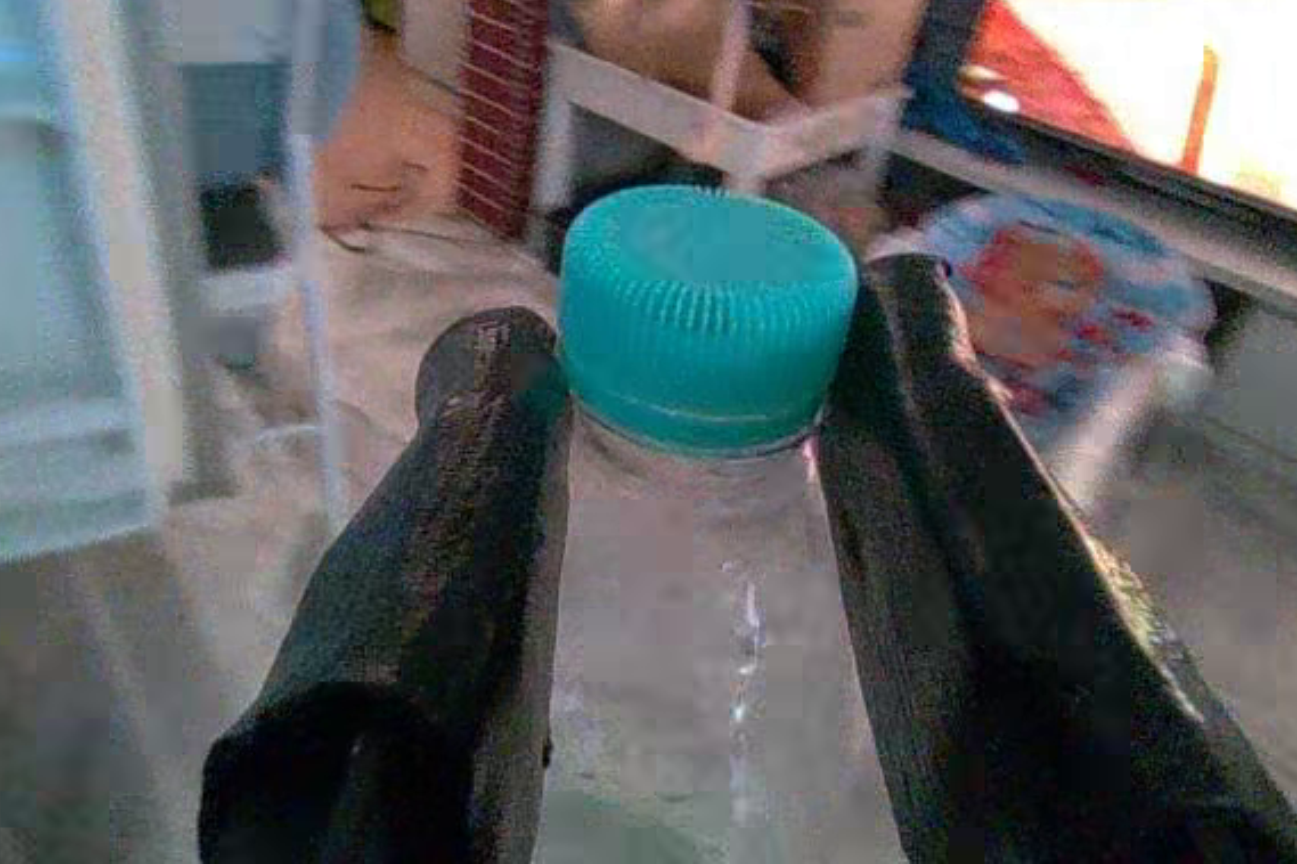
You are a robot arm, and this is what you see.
Question: If someone slid the teal cap @ x=703, y=299 over to the bottle, would it travel up or down in the frame?
(1) up
(2) down
Answer: (2)

Question: Does the teal cap @ x=703, y=299 measure wider than 6 cm?
(1) No
(2) Yes
Answer: (1)

